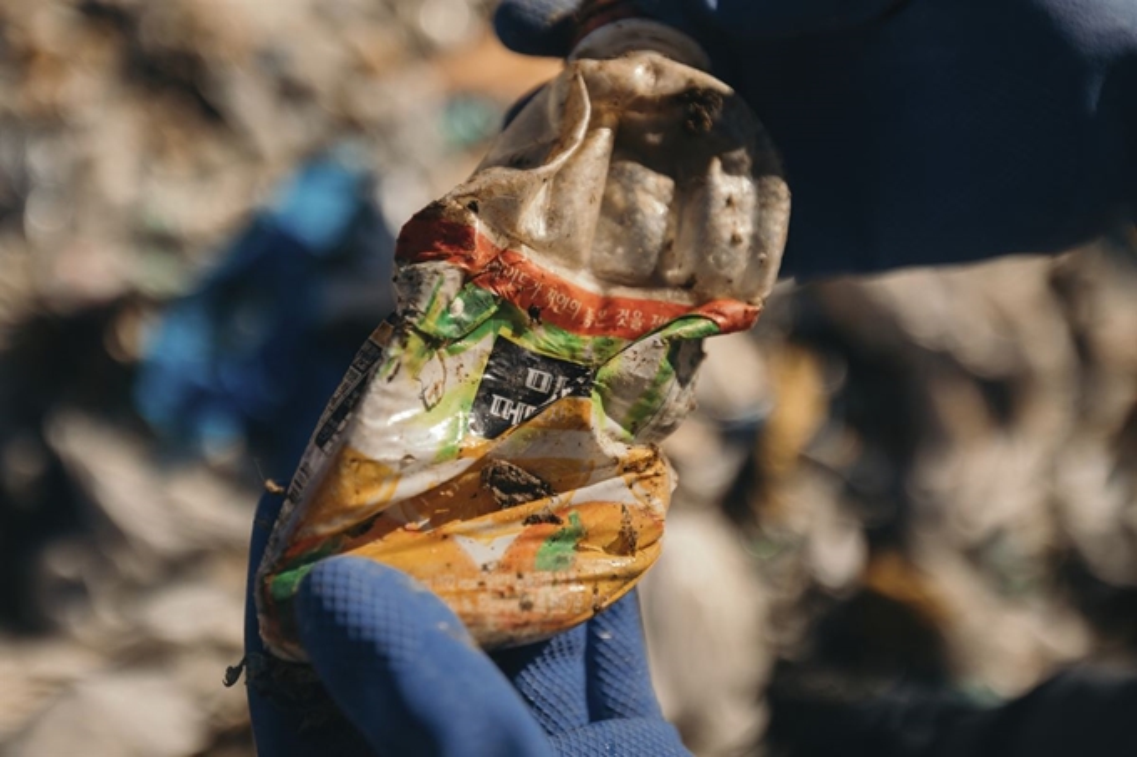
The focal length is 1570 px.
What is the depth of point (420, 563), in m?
0.287
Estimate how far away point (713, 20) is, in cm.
32.5
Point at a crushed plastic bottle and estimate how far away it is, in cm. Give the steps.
Position in the image: (542, 350)
Edges: (301, 655), (703, 54)
Span in pixels = √((703 - 301)² + (655 - 54)²) = 723 px
Physical span ≈ 14.0 cm
Depth = focal length · physical span / span in pixels = 1570 · 14.0 / 723 = 30.4 cm
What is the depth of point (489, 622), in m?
0.288
